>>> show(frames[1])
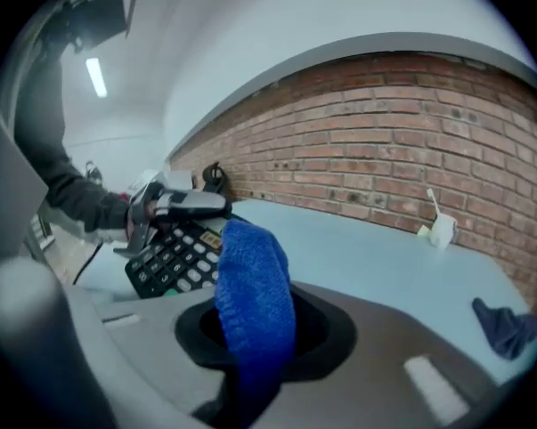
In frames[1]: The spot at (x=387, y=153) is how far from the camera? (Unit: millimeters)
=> 364 mm.
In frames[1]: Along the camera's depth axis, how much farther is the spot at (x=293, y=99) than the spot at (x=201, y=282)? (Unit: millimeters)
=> 420 mm.
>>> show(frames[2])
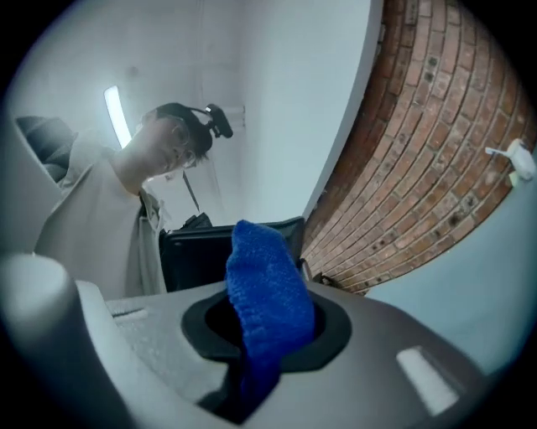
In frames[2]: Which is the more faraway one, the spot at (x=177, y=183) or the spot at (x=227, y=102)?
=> The spot at (x=177, y=183).
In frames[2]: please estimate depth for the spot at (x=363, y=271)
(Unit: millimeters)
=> 670 mm.
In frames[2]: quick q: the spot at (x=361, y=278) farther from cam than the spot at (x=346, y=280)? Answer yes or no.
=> No.
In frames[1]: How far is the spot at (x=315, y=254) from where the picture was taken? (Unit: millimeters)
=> 314 mm.
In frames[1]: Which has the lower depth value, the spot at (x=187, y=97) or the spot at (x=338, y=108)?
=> The spot at (x=338, y=108).
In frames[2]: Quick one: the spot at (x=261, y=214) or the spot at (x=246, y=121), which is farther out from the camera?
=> The spot at (x=261, y=214).
